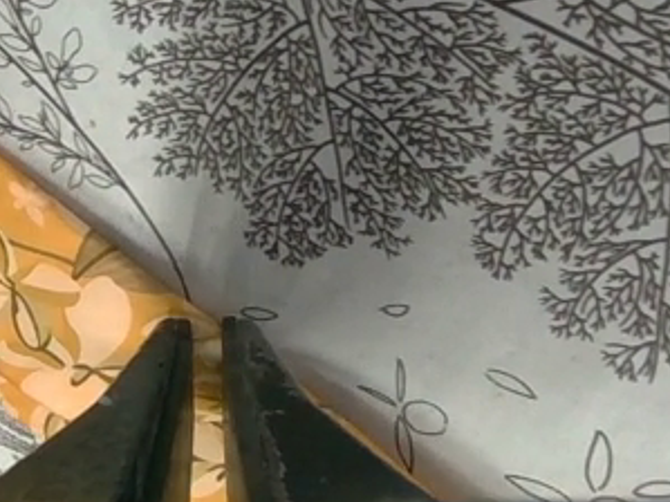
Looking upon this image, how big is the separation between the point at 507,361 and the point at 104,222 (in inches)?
2.51

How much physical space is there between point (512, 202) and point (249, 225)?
37mm

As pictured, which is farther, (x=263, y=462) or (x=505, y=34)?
(x=505, y=34)

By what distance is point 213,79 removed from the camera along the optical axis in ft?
0.431

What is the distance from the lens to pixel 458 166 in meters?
0.129

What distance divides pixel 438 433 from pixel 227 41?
0.067 metres

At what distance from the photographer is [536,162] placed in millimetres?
126

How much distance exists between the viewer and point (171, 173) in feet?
0.462

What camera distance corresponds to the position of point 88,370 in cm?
15.5

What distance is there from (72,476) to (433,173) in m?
0.066

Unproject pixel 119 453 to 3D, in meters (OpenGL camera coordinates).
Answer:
(-0.020, -0.019, -0.091)

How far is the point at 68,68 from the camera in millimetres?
136

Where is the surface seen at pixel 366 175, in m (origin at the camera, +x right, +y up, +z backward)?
(0.004, 0.010, -0.133)

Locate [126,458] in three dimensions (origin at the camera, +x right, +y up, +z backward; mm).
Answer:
(-19, -19, -89)

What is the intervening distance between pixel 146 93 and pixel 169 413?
4.7cm

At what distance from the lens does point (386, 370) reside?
14.8 centimetres

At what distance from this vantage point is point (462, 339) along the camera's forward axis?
5.59 inches

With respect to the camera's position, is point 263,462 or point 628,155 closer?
point 263,462

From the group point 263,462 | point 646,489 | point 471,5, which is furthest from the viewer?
point 646,489

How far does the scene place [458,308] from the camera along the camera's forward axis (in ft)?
0.458

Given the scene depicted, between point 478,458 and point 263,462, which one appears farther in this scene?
point 478,458

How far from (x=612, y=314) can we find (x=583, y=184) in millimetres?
19

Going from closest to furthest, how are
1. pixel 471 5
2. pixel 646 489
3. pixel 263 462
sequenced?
pixel 263 462 < pixel 471 5 < pixel 646 489
